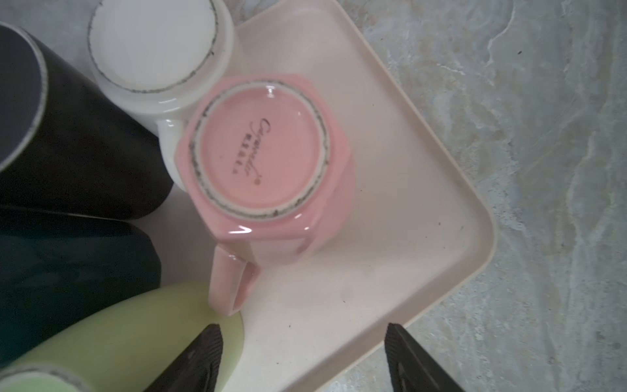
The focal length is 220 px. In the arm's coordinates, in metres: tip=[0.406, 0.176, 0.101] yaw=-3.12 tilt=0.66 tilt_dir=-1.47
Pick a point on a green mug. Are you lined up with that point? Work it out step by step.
Green mug: at (135, 333)
Where the gripper would land, going straight down: (306, 299)
Offset right in the image ≈ -0.075 m
Offset up in the image ≈ 0.002 m
Image right, in the arm's axes = (cos(yaw), sin(yaw)) = (cos(-3.12), sin(-3.12)) = (-1.000, -0.022)
Image up, in the arm's axes = (-sin(yaw), cos(yaw)) = (0.022, -1.000)
Move = offset right × image right + offset up × image up = -0.075 × (-1.000, -0.022) + 0.002 × (0.022, -1.000) = (0.075, 0.000) m
Target = tip + move = (0.406, 0.176) + (0.075, 0.000) = (0.481, 0.176) m
Length of the move = √(0.075² + 0.000²) = 0.075 m
Lined up (within 0.02 m)? 0.075 ≥ 0.02, so no
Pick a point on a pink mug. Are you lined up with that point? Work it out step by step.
Pink mug: at (261, 162)
Where the gripper would land, going straight down: (306, 299)
Offset right in the image ≈ -0.011 m
Offset up in the image ≈ 0.061 m
Image right, in the arm's axes = (cos(yaw), sin(yaw)) = (cos(-3.12), sin(-3.12)) = (-1.000, -0.022)
Image up, in the arm's axes = (-sin(yaw), cos(yaw)) = (0.022, -1.000)
Move = offset right × image right + offset up × image up = -0.011 × (-1.000, -0.022) + 0.061 × (0.022, -1.000) = (0.012, -0.061) m
Target = tip + move = (0.406, 0.176) + (0.012, -0.061) = (0.418, 0.115) m
Length of the move = √(0.012² + (-0.061)²) = 0.062 m
Lined up (within 0.02 m)? 0.062 ≥ 0.02, so no
